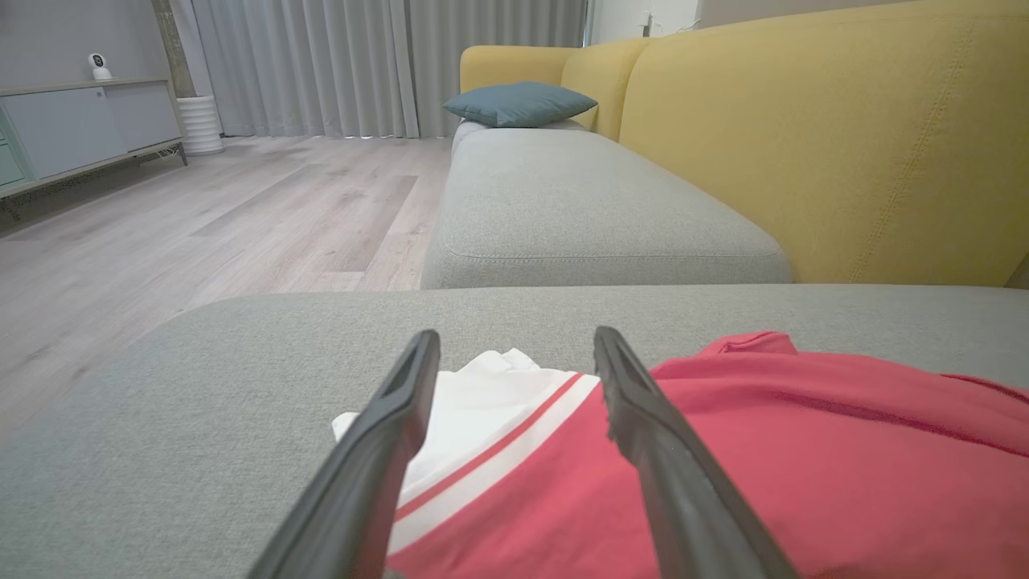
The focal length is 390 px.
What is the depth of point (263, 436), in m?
0.220
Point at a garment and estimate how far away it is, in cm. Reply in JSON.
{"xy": [870, 449], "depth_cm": 16.5}
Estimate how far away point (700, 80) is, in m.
0.915
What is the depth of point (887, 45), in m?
0.484
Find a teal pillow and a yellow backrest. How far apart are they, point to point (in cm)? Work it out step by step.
Teal pillow: pixel (523, 103), depth ≈ 149.6 cm
Yellow backrest: pixel (838, 117), depth ≈ 55.0 cm
Difference in the image plane ≈ 66.9 cm
Depth difference = 149.6 - 55.0 = 94.6 cm
Straight-line distance = sqrt(difference in the image plane^2 + depth difference^2) = sqrt(66.9^2 + 94.6^2) = 115.9 cm
